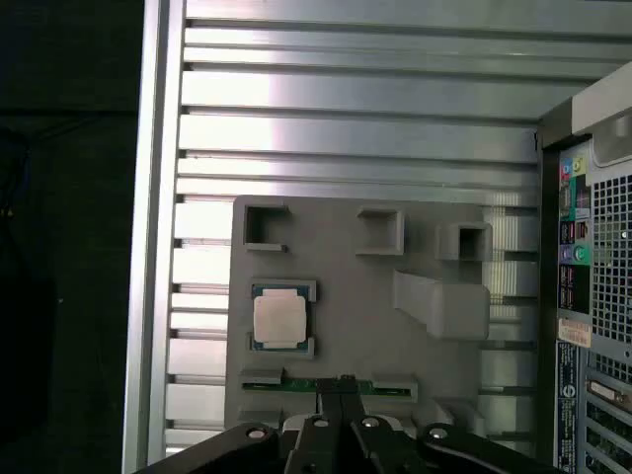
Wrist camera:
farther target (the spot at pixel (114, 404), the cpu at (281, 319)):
The spot at pixel (114, 404)
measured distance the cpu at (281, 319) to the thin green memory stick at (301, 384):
6 cm
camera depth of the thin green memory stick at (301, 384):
33 cm
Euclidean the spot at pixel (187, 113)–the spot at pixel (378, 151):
18 cm
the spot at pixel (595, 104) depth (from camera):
27 cm
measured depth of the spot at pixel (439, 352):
34 cm
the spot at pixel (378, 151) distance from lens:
35 cm
